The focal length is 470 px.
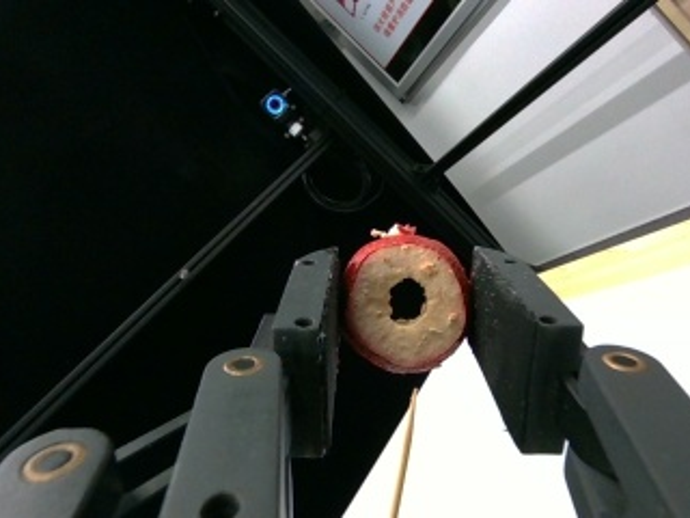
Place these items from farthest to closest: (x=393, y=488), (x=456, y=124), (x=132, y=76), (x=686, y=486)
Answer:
(x=456, y=124), (x=132, y=76), (x=393, y=488), (x=686, y=486)

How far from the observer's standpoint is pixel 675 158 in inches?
52.37

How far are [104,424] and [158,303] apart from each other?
31.0 cm

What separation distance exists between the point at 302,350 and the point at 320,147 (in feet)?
5.146

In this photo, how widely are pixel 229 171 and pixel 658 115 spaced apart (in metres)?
1.268

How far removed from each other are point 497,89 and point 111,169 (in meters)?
1.198

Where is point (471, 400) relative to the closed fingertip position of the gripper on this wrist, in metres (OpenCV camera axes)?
(0.114, 0.137, 0.358)

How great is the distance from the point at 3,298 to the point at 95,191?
13.29 inches

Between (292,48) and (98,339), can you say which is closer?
(98,339)

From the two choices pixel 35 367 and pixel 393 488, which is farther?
pixel 35 367

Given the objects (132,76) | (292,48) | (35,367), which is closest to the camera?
(35,367)

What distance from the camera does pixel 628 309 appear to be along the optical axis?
14.67 inches

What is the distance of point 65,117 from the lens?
1275mm

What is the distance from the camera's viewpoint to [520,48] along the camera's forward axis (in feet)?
4.586

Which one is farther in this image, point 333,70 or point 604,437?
point 333,70

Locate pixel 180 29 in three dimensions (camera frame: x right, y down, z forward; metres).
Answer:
(-0.508, -0.711, 1.468)

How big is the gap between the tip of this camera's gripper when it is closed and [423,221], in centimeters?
157.0

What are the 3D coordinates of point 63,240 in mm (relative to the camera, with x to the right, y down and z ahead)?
(-709, -46, 1214)

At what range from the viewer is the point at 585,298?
437 millimetres

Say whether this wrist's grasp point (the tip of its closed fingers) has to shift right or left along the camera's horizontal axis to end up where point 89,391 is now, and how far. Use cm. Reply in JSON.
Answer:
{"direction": "left", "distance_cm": 62.4}

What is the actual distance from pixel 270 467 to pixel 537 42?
1.577 m

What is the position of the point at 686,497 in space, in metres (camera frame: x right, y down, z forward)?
(0.033, 0.023, 0.043)

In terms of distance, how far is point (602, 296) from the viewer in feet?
1.366

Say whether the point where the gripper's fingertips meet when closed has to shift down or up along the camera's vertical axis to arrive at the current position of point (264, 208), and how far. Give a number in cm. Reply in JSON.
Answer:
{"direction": "up", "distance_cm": 16.1}

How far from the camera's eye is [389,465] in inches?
19.97

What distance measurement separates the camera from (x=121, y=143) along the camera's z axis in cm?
132.4

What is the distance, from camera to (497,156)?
1.692 m
